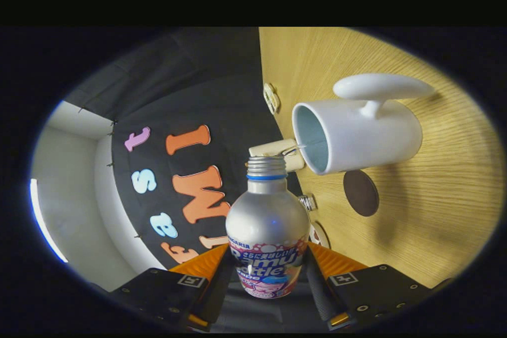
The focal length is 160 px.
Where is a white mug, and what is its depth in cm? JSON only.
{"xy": [357, 130], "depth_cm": 7.2}
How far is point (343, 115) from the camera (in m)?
0.072
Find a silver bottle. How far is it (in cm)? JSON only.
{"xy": [266, 219], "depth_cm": 9.9}
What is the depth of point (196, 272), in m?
0.087
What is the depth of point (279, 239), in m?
0.098
